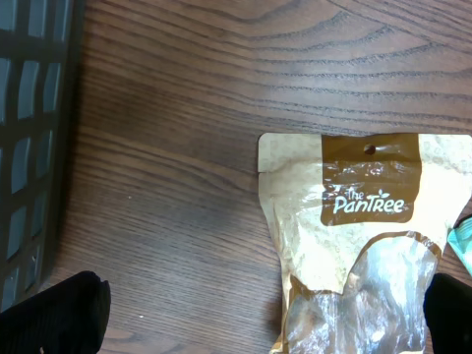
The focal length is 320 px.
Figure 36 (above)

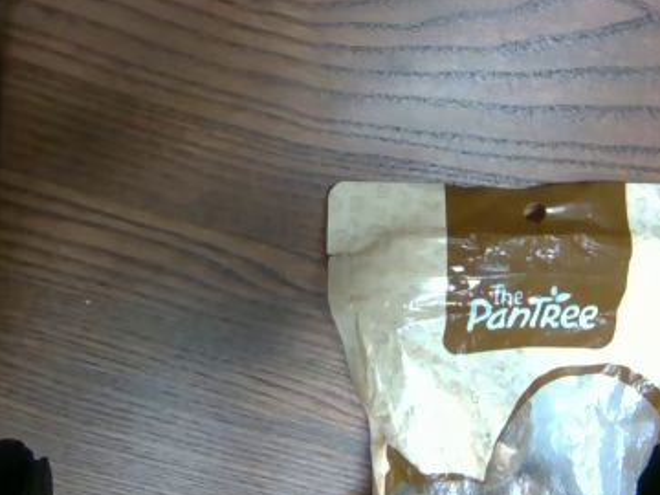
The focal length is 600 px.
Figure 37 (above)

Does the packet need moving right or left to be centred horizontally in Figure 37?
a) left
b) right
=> a
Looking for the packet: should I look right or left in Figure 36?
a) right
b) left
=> a
